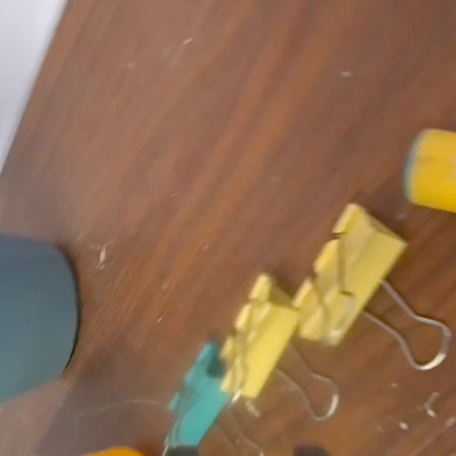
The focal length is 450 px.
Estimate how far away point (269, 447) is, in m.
0.220
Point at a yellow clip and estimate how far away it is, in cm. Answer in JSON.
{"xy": [359, 257], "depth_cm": 18.1}
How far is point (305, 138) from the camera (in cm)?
21.6
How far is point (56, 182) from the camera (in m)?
0.388
